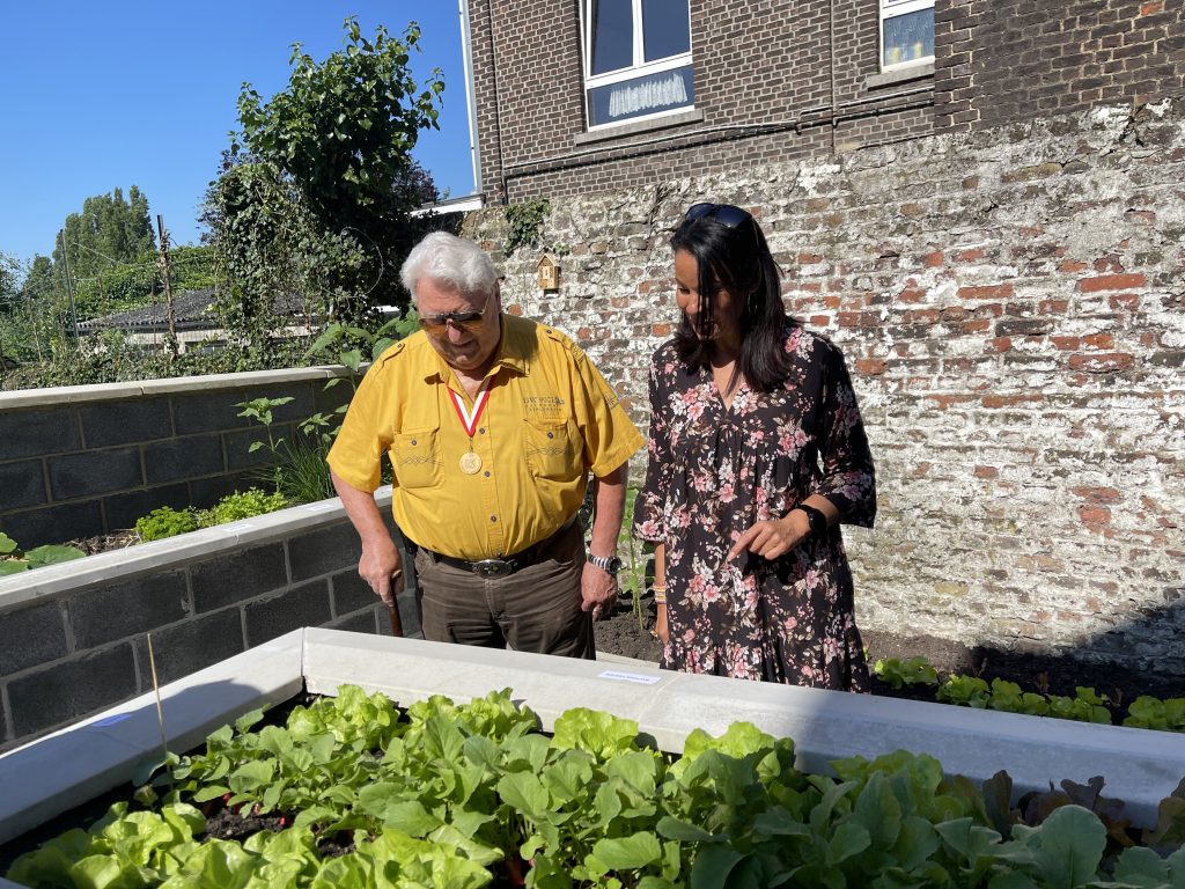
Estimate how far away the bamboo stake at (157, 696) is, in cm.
180.2
